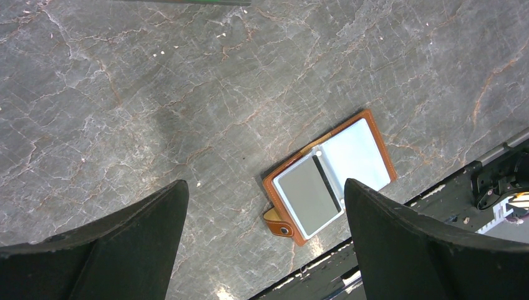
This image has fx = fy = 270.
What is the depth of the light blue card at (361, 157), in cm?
34.0
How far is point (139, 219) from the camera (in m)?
0.092
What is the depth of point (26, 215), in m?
0.238
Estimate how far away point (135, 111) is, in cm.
25.0
